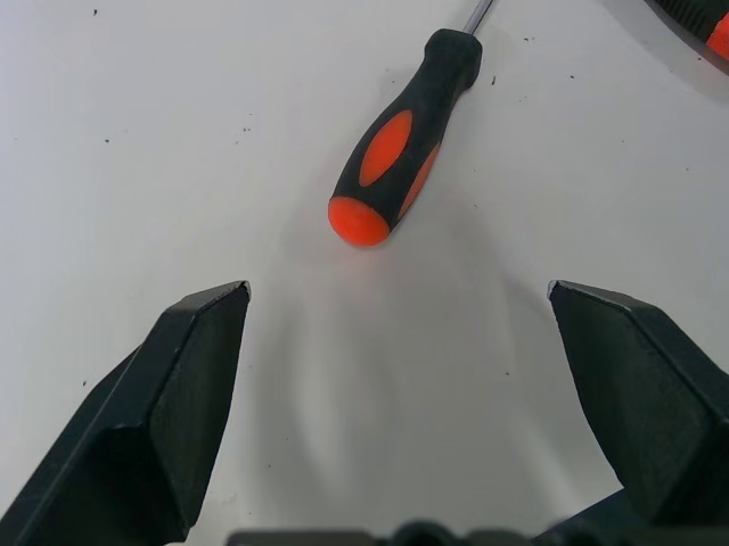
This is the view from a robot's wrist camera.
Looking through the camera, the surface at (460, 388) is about 136 mm away.
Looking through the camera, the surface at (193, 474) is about 70 mm away.
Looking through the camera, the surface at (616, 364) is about 78 mm away.
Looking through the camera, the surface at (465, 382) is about 136 mm away.
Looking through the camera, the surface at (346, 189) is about 153 mm away.
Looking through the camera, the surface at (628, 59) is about 166 mm away.
